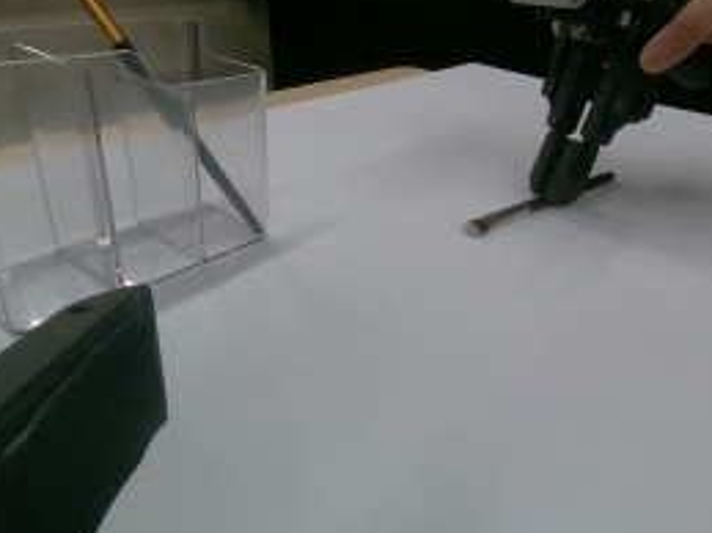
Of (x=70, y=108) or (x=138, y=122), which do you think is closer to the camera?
(x=70, y=108)

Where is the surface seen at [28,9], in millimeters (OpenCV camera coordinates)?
(-742, -586, 1394)

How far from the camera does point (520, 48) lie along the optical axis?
1361mm

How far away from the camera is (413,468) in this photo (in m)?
0.188

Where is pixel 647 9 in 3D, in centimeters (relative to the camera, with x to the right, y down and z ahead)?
(15.9, -14.0, 31.3)

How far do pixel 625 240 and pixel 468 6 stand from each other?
4.064ft

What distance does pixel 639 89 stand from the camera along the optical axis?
0.325 m

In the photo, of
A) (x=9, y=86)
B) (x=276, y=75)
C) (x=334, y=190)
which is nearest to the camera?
(x=9, y=86)

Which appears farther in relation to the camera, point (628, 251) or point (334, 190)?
point (334, 190)

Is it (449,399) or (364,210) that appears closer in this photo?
(449,399)

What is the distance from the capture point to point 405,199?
1.218ft

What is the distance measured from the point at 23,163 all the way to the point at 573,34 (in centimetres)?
30.2

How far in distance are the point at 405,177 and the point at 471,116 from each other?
17.0cm

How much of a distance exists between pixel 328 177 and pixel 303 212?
5.7 cm

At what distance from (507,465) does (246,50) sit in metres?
1.953

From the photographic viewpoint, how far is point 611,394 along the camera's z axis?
22.2 centimetres

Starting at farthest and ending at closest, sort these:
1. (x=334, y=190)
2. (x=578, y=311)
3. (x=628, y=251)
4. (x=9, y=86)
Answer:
(x=334, y=190), (x=628, y=251), (x=578, y=311), (x=9, y=86)

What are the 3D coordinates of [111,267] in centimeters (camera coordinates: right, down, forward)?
(-10.0, 0.1, 25.0)

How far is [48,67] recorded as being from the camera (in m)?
0.204

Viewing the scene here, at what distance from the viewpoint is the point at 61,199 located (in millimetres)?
224

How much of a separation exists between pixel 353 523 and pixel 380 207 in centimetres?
21.8

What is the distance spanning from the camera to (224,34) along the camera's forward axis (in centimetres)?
184.9

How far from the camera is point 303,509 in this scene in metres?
0.174
